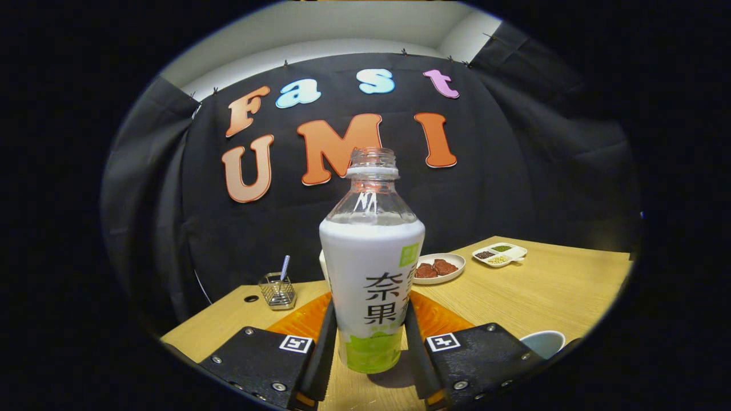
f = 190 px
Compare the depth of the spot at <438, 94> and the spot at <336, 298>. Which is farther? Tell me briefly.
Probably the spot at <438, 94>.
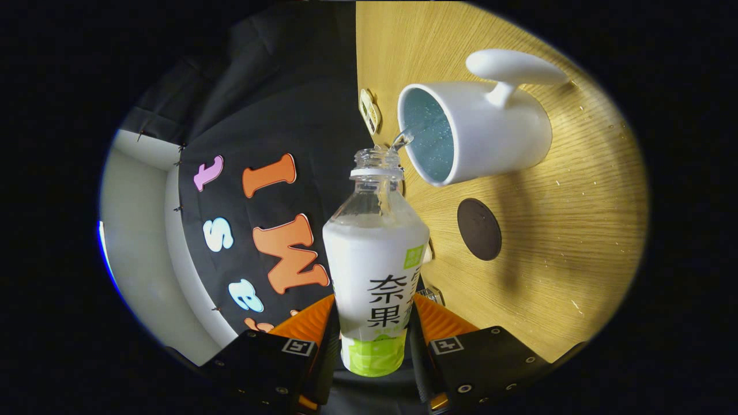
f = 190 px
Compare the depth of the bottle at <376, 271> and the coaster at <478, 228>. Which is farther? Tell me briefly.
Probably the coaster.
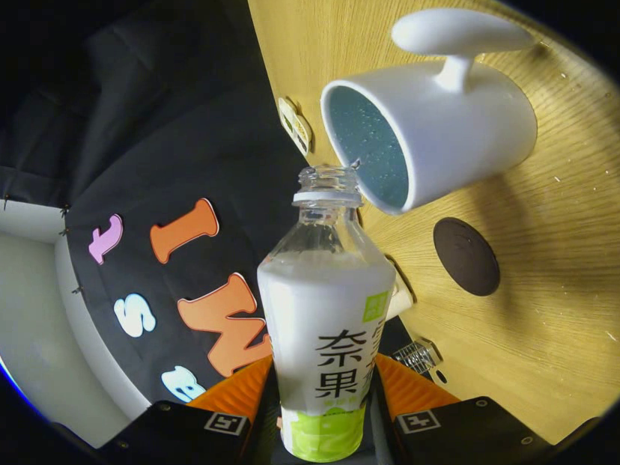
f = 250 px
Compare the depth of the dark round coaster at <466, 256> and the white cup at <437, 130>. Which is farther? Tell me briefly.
Probably the dark round coaster.
